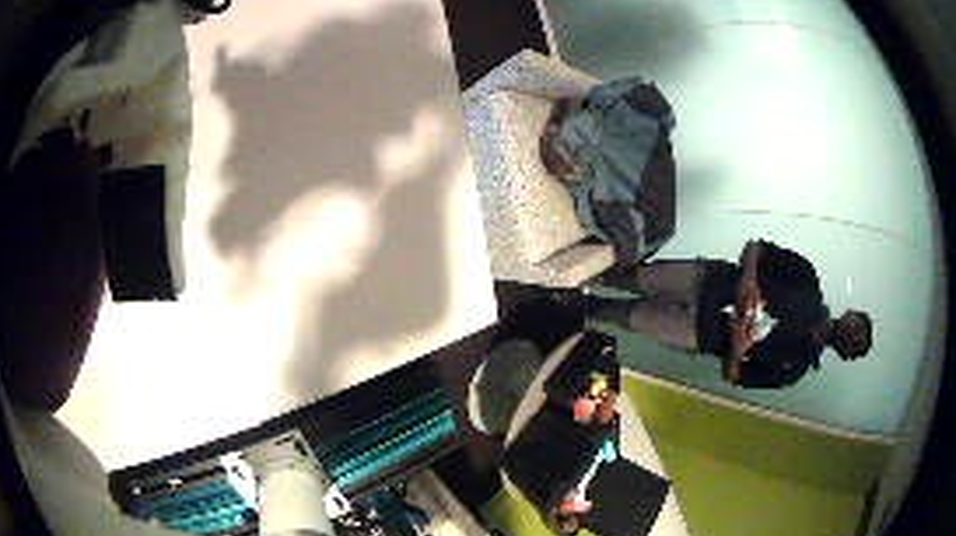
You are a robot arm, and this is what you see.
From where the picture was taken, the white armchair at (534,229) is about 35.3 inches away.
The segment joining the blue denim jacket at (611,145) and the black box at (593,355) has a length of 35.1 inches.
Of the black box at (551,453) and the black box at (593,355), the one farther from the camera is the black box at (593,355).
